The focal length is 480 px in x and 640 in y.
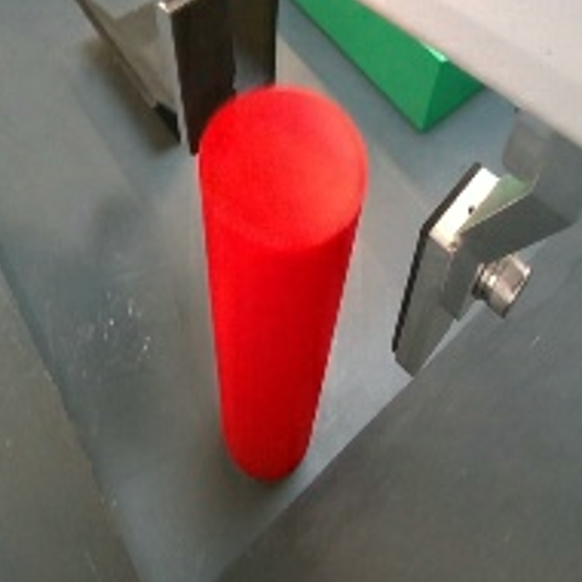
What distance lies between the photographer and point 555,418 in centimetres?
19.7

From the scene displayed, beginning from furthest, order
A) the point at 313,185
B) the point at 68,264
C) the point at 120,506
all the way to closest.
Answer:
the point at 68,264, the point at 120,506, the point at 313,185

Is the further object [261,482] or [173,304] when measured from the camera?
[173,304]

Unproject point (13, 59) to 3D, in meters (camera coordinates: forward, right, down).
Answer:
(0.379, -0.222, -0.139)

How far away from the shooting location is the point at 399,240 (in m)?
0.33

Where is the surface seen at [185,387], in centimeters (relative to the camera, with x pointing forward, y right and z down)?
(27.1, -6.0, 4.2)

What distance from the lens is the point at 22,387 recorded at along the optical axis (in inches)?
9.39

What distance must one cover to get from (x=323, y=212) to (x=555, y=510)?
114 millimetres

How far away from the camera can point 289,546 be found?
212 mm

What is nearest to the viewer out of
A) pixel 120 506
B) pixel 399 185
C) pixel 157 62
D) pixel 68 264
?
pixel 120 506

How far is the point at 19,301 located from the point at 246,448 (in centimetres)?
16.5

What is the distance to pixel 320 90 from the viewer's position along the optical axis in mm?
386

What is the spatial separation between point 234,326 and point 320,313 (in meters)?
0.03

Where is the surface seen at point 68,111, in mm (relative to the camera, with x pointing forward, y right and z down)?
(359, -168, -102)

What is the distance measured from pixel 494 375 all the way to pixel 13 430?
0.23m

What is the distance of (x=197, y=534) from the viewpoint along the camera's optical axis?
0.782 ft

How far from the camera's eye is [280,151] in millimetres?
141

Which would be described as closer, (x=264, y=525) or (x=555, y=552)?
(x=555, y=552)

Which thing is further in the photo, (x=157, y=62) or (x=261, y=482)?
(x=157, y=62)

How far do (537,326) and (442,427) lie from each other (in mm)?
73

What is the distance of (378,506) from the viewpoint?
0.21 metres

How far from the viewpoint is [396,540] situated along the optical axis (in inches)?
7.34

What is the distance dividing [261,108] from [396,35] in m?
0.25
